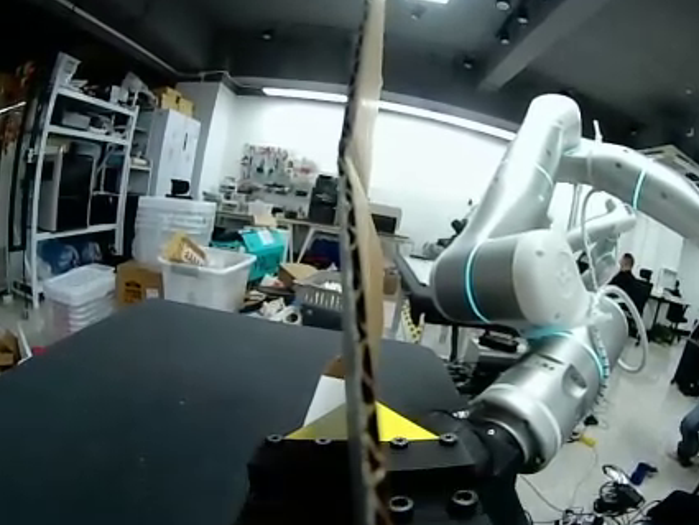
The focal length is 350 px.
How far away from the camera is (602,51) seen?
2.49m

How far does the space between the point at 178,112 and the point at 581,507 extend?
497.0 centimetres

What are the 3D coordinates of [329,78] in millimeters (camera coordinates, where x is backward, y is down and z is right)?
(-4326, -2551, -293)

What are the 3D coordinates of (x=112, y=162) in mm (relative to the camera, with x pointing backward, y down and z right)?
(-2989, -1106, -2541)

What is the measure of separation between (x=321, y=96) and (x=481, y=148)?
2533mm

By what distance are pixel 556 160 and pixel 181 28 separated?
4.78 meters

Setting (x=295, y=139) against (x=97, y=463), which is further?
(x=295, y=139)

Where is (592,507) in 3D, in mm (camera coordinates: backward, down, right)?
(-964, 1082, 1079)

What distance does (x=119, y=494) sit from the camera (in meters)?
0.20

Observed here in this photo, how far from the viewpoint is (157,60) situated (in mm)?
3631

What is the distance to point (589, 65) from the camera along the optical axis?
289.0 cm

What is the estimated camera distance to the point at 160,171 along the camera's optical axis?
3471 mm

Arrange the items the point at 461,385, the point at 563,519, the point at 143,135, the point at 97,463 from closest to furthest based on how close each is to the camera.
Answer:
the point at 97,463 → the point at 563,519 → the point at 461,385 → the point at 143,135

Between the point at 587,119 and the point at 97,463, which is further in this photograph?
the point at 587,119

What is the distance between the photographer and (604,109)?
3.81 metres

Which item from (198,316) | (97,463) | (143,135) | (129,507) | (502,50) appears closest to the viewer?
(129,507)

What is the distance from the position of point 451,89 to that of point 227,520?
5026 mm

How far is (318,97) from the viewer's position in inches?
192.05

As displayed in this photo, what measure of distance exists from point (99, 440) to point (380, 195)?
15.980ft

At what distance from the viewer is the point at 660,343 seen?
166.08 inches

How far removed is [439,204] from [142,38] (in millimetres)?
4771

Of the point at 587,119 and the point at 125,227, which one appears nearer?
the point at 125,227

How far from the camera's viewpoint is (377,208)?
15.691 feet
